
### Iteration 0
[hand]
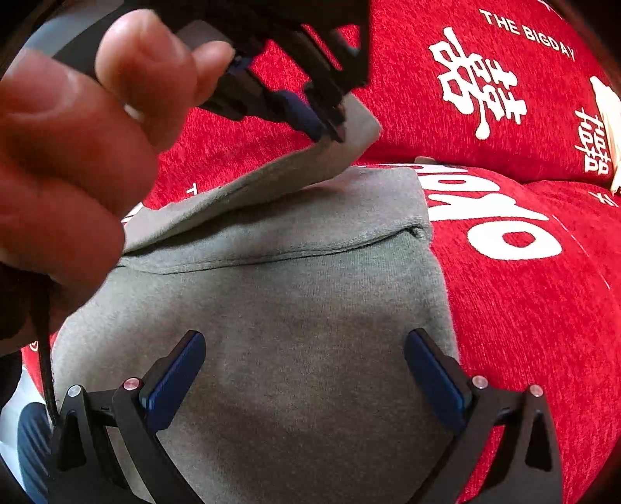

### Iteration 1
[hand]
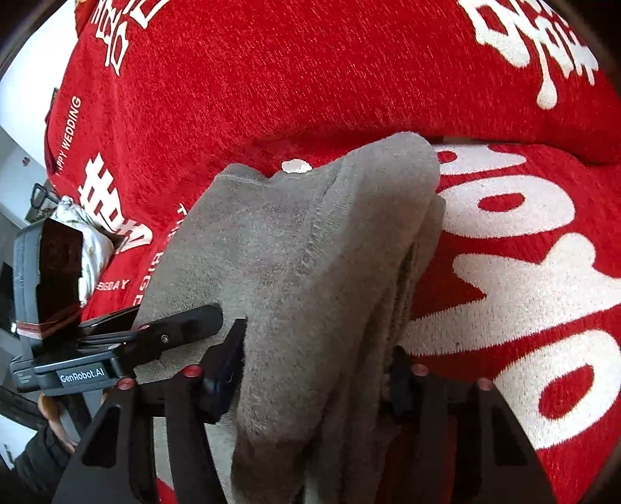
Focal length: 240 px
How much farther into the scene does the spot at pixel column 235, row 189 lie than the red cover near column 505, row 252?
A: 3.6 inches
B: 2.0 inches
A

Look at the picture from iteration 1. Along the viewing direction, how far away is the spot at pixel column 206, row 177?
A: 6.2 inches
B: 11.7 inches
B

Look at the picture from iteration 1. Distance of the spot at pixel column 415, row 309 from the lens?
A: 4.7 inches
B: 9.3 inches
A

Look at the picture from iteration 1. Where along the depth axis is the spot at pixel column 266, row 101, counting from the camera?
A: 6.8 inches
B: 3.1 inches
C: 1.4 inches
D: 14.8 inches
A

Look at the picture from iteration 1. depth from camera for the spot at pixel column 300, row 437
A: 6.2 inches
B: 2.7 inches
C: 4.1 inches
B

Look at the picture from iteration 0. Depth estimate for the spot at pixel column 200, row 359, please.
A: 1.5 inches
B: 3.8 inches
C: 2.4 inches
B

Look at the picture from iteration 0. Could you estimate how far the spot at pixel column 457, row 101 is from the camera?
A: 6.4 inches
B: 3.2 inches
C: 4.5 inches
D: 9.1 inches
D

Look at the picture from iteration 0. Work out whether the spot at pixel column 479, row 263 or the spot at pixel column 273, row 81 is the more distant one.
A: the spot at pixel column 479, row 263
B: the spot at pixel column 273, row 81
B

